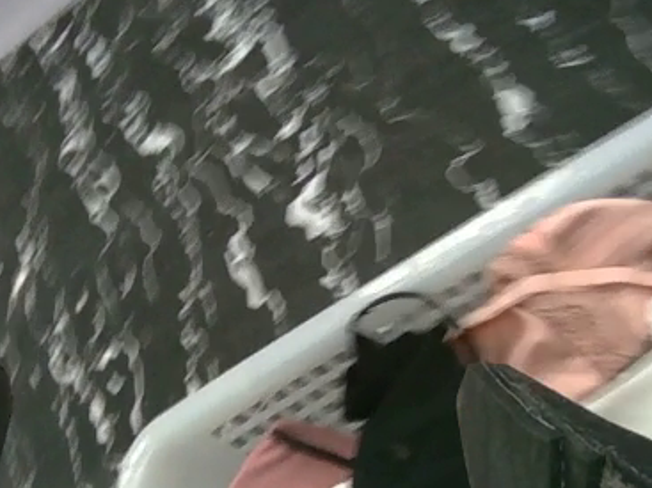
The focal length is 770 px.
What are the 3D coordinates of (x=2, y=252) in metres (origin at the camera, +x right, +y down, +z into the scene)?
(-0.239, 0.006, 0.554)

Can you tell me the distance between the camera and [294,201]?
0.463m

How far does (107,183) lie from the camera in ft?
1.748

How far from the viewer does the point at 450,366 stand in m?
0.287

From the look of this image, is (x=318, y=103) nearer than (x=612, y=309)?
No

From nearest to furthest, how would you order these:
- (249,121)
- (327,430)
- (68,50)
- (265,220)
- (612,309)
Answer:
(612,309), (327,430), (265,220), (249,121), (68,50)

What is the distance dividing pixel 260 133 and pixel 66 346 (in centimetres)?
18.9

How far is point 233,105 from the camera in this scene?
1.672 feet

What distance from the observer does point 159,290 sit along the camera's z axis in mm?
482

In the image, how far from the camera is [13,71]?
24.49 inches

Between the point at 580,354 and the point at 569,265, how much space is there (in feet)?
0.103

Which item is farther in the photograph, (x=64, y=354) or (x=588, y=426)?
(x=64, y=354)

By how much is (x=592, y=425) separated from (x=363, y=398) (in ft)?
0.676

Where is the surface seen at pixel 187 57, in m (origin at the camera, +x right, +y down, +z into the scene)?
(-0.098, -0.131, 0.543)

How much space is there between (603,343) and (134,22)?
0.440 m

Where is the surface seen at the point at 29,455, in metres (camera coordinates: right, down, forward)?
(-0.192, 0.137, 0.479)

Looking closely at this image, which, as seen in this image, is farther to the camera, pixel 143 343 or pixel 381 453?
pixel 143 343

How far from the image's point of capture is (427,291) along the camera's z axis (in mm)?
296

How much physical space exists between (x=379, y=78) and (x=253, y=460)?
0.246m

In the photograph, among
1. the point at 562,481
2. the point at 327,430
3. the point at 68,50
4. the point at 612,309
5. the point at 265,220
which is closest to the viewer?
the point at 562,481

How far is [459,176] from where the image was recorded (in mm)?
425

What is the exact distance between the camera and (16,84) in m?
0.615

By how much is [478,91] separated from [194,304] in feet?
0.677
